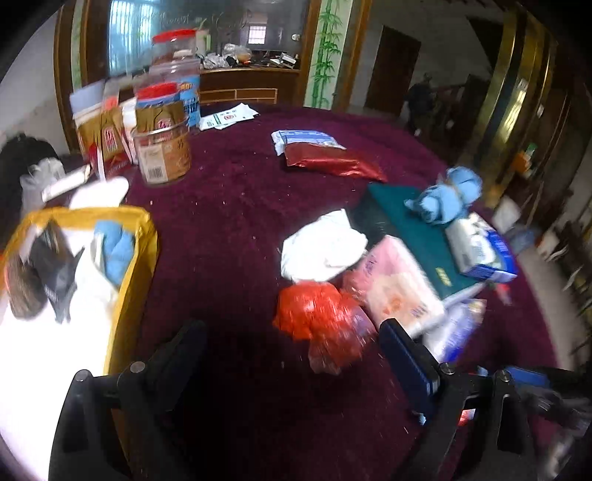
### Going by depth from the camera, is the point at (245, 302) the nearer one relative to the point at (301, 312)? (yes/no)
No.

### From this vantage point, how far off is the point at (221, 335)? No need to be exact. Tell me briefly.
Around 16 centimeters.

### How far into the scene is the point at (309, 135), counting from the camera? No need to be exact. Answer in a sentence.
Its depth is about 38 centimeters.

